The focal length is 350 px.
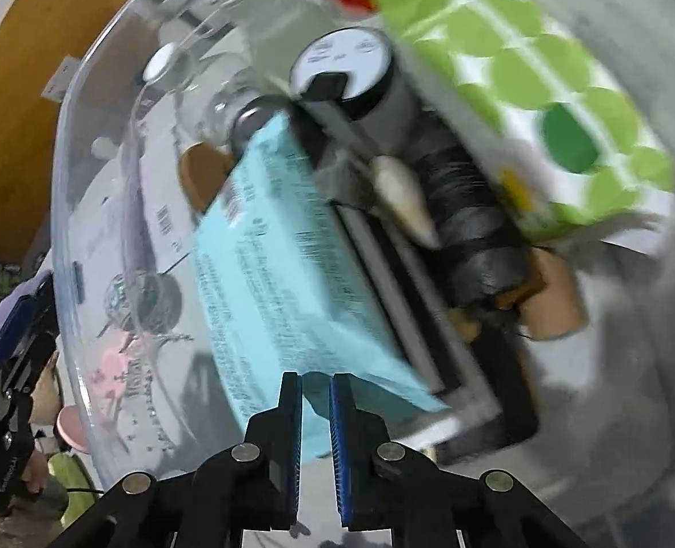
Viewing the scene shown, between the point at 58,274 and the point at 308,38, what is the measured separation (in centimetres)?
19.8

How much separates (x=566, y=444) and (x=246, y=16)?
0.361m

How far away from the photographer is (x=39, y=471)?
6.81 inches

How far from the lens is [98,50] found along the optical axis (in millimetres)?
169

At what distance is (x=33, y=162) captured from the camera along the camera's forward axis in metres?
0.864

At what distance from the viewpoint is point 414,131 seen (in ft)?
0.652

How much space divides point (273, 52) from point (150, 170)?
31.8 centimetres

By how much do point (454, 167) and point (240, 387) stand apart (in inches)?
6.35

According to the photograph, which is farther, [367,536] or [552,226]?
[367,536]

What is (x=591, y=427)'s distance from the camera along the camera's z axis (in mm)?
198

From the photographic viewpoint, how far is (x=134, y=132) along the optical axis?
0.447 meters

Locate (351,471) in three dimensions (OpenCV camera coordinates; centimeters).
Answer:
(0.4, 4.4, 7.0)

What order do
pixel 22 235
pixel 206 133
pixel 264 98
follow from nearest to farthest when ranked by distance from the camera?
pixel 264 98, pixel 206 133, pixel 22 235

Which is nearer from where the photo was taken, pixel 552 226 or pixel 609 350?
pixel 552 226

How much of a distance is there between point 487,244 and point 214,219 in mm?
140

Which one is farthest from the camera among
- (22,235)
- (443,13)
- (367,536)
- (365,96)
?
(22,235)

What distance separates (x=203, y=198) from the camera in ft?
0.725

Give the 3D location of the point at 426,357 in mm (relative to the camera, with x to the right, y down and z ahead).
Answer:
(46, 42, 174)

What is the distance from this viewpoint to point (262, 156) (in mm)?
150

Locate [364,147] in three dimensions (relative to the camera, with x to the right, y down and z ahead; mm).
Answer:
(17, -78, 206)

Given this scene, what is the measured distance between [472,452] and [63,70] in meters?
1.247

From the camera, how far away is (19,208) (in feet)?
3.193

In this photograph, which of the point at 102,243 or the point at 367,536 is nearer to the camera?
the point at 367,536
